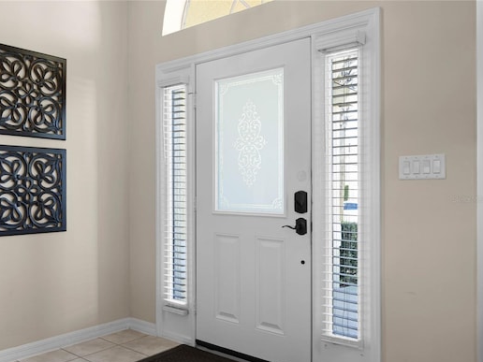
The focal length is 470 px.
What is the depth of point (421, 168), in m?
2.264
